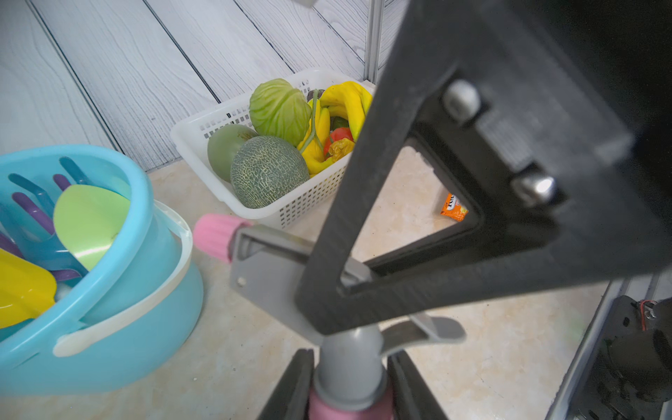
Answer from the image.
Query: dist the surface at 597,314 to the surface at 260,135?
A) 41.9 in
B) 5.9 in
C) 21.8 in
D) 11.3 in
Result: C)
Query: Which is at less depth: the surface at 597,314 or the surface at 249,59?
A) the surface at 249,59
B) the surface at 597,314
Result: B)
Query: Which of the surface at 212,82 and the surface at 260,135 is at the front, depth-wise?
A) the surface at 260,135
B) the surface at 212,82
Result: A)
Query: Please determine how far apart the surface at 212,82 and the surface at 460,374 are.
A) 25.3 in
B) 65.3 in
C) 15.7 in
D) 40.6 in
Result: A)
Query: What distance separates the surface at 323,136 from the camera?
A) 24.4 in
B) 10.8 in
C) 7.2 in
D) 16.3 in
Result: D)
Query: Which is the closer of the two, the surface at 176,273 or the surface at 460,374?
A) the surface at 460,374
B) the surface at 176,273
Result: B)
